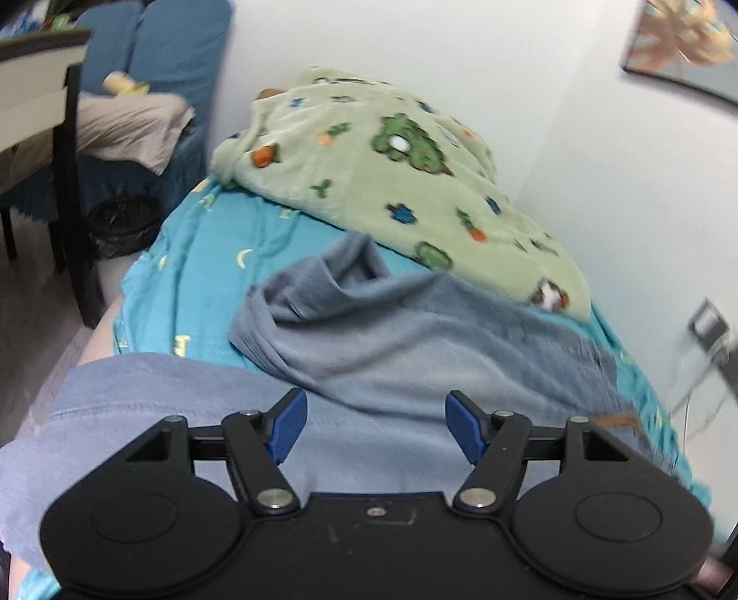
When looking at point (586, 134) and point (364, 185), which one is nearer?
point (364, 185)

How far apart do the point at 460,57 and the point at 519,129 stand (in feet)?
1.190

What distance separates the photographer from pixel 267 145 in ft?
1.864

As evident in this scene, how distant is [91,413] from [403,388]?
0.989 ft

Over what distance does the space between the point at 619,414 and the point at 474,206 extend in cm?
49.7

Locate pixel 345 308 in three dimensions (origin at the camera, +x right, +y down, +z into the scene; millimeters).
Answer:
(-32, -8, 344)

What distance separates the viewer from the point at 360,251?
0.400 metres

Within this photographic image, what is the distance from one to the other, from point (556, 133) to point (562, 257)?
2.218 ft

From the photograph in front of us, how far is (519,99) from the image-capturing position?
3.312ft

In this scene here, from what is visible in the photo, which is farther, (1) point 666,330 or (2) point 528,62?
(2) point 528,62

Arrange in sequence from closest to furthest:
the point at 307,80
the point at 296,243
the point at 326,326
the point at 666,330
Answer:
the point at 326,326
the point at 296,243
the point at 666,330
the point at 307,80

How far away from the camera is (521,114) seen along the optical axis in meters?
1.049

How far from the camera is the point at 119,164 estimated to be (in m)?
0.607

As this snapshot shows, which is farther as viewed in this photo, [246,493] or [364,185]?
[364,185]

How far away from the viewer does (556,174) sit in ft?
3.416

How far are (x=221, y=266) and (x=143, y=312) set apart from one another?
5.38 inches

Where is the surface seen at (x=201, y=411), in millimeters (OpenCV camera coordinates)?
(-144, 78, 248)

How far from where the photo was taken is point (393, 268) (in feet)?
1.854

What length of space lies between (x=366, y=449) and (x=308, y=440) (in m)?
0.051

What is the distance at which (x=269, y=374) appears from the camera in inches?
12.30

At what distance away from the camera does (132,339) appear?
0.283 metres

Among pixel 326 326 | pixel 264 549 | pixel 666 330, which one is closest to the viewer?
pixel 264 549

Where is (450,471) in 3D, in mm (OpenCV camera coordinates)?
(70, 148, 299)
